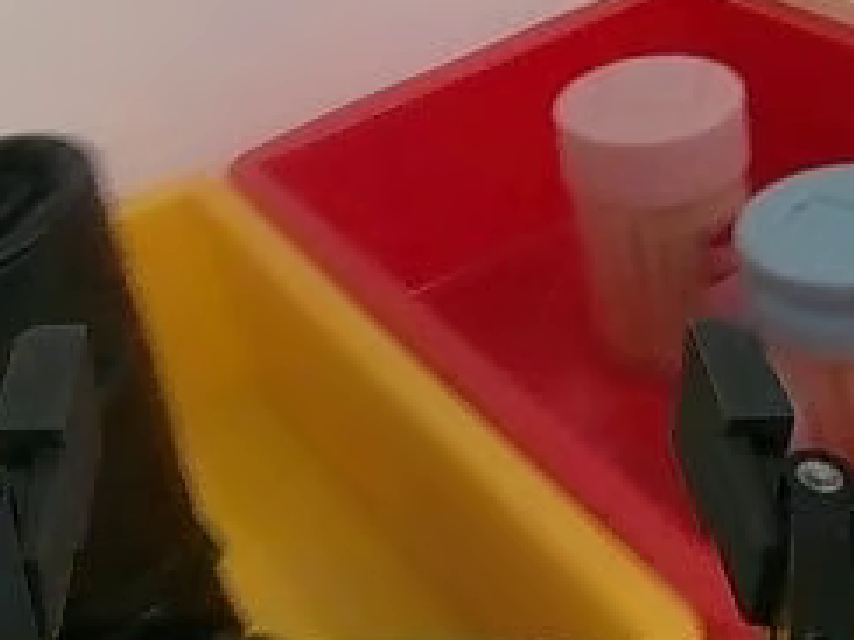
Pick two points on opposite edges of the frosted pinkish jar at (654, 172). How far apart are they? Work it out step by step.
Physical span ≈ 8.9 cm
Endpoints: (646, 56), (670, 374)
Span in the image = √((670 - 646)² + (374 - 56)²) = 319 px
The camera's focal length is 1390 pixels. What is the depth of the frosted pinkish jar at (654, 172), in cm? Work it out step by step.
Depth = focal length × physical span / span in the image = 1390 × 8.9 / 319 = 38.8 cm
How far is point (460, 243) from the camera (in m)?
0.467
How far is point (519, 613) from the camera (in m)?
0.287
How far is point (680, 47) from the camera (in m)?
0.470
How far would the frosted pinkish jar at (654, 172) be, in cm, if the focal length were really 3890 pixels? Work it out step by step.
Depth = focal length × physical span / span in the image = 3890 × 8.9 / 319 = 108.5 cm
